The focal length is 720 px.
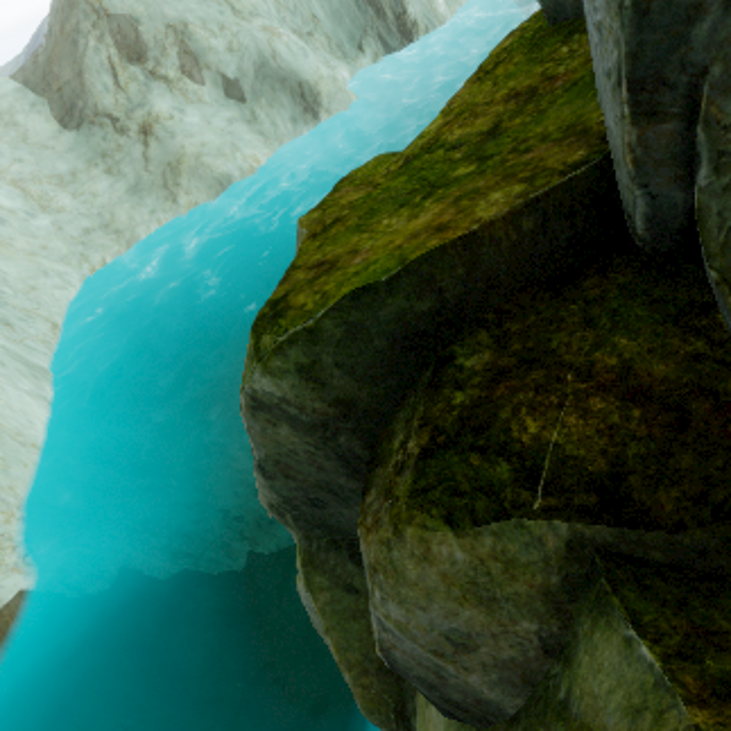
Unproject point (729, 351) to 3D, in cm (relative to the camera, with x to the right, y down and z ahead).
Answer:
(205, -11, 433)

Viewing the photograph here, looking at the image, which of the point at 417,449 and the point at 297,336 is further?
the point at 297,336

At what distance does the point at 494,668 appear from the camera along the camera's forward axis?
4.54 m

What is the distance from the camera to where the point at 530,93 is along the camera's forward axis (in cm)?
700

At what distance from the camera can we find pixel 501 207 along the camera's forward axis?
5.25 m

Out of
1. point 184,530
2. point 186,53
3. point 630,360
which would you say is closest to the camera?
point 630,360

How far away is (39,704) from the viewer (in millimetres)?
12867

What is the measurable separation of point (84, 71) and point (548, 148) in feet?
97.6

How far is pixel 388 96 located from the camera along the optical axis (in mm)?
36165

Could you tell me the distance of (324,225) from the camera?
7.34 meters

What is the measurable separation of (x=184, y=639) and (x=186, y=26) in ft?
83.4

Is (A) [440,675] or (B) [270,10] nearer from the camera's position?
(A) [440,675]

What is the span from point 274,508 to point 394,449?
2.94 meters

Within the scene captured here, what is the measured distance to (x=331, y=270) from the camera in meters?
5.82

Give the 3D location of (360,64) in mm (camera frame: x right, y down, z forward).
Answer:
(-291, -15669, 36130)

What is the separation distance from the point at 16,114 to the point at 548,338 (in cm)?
3196

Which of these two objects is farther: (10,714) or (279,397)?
(10,714)

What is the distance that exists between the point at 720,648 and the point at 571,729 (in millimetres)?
972

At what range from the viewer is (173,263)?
89.5 feet

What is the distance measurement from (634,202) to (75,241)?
25.6 meters

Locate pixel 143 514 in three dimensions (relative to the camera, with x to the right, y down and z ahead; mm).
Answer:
(-5550, 3620, 18016)

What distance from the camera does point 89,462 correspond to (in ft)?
60.6

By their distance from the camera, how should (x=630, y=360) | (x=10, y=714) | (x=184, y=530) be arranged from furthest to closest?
(x=184, y=530)
(x=10, y=714)
(x=630, y=360)
